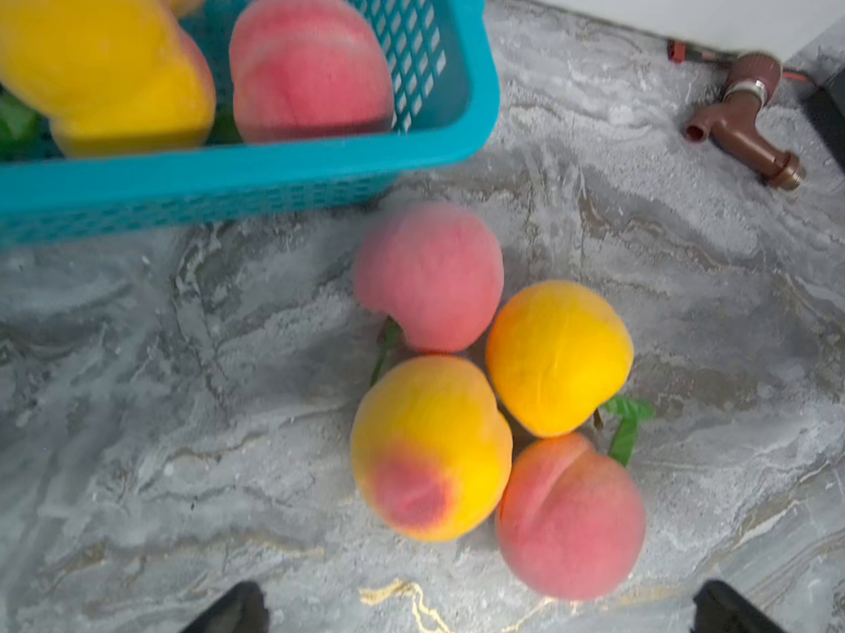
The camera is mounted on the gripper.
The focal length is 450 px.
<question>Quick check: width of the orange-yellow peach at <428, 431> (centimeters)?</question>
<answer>7.1 cm</answer>
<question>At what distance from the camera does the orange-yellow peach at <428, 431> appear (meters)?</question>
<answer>0.191 m</answer>
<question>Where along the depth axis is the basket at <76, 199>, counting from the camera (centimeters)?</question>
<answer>13.3 cm</answer>
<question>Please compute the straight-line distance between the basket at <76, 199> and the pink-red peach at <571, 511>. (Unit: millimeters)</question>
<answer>209 mm</answer>
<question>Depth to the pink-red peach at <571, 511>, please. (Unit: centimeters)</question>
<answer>20.6 cm</answer>
